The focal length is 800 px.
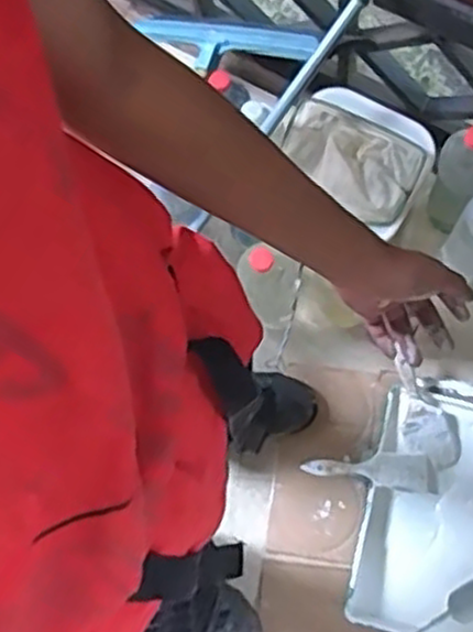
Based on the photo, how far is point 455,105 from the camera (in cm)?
131.3

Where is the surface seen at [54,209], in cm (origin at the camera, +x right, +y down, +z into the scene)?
(-6.3, -3.8, 28.2)

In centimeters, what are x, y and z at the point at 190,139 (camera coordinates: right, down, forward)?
(-2.7, -10.3, 46.0)

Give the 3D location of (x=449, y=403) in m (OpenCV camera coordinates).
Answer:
(0.349, 0.141, 1.307)

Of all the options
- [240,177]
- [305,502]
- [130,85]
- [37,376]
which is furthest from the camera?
[305,502]

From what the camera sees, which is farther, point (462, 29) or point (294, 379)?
point (294, 379)

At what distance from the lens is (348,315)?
1.355 metres

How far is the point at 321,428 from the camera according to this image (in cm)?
134.4

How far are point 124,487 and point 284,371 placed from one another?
3.373 ft

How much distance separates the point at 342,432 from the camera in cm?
133.5

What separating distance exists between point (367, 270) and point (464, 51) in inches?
28.66

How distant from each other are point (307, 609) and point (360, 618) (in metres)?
0.086

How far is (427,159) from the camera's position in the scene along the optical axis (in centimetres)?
117.3

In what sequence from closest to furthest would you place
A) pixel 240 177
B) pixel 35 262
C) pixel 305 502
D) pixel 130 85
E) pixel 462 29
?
pixel 35 262 < pixel 130 85 < pixel 240 177 < pixel 462 29 < pixel 305 502

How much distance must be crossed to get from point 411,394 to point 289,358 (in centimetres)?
21.7

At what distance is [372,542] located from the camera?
126.8 centimetres

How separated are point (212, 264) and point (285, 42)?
78.3cm

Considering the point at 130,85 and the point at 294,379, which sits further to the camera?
the point at 294,379

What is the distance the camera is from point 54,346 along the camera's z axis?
30.8 cm

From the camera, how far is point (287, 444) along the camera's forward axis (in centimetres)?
133.1

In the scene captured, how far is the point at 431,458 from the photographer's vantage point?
1279 millimetres

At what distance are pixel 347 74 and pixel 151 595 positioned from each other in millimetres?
1115

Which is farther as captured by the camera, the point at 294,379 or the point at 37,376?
the point at 294,379
